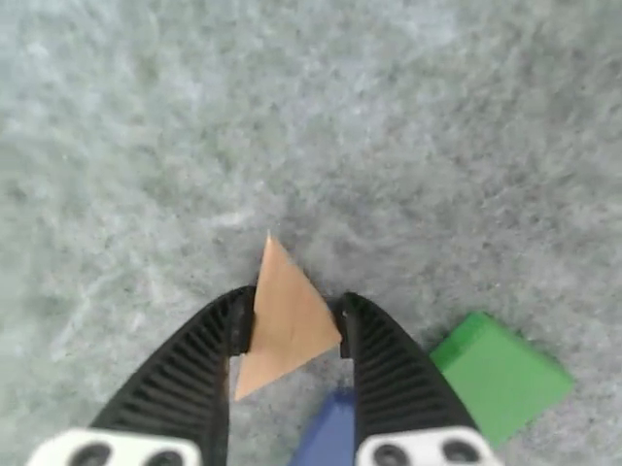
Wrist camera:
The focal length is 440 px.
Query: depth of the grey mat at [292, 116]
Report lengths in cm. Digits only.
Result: 10
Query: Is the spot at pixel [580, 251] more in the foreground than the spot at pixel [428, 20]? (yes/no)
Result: No.
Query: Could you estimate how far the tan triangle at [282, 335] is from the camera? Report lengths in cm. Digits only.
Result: 11
